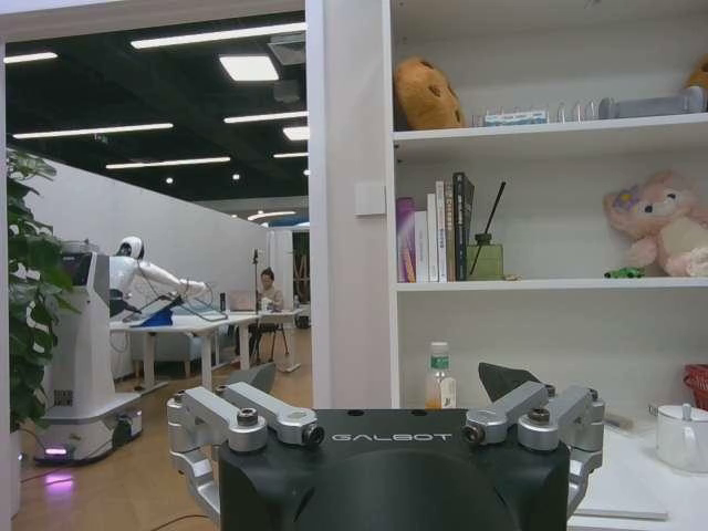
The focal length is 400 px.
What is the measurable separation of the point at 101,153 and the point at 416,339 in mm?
6559

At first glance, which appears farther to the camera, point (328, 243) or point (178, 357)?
point (178, 357)

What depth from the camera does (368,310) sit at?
1.189 meters

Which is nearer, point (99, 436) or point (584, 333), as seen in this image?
point (584, 333)

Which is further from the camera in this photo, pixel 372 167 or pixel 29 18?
pixel 29 18

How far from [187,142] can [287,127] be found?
1.506m

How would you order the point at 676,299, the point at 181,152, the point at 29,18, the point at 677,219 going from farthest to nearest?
the point at 181,152 → the point at 29,18 → the point at 676,299 → the point at 677,219

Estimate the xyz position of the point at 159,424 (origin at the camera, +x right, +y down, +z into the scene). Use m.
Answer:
(-1.395, 1.246, 3.032)

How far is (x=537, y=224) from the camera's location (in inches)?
43.90

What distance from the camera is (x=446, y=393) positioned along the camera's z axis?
0.923 m

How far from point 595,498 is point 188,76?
6.377 m

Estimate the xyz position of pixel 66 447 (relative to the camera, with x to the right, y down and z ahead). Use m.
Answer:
(-1.677, 1.136, 2.420)

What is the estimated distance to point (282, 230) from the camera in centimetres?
537.1

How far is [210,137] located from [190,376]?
12.097 feet

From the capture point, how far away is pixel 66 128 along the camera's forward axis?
6.238 m

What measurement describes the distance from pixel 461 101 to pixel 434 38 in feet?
0.639

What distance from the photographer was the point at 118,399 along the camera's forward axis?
271.8 centimetres

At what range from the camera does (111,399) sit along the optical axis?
2.645 meters

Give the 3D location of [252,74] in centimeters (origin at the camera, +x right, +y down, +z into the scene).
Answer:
(-114.7, -236.5, 506.6)

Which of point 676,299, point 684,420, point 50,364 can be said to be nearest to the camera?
point 684,420

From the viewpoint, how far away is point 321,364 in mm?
1188

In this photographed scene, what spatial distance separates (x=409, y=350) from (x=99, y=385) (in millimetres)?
2256

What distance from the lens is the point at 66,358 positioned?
2445mm
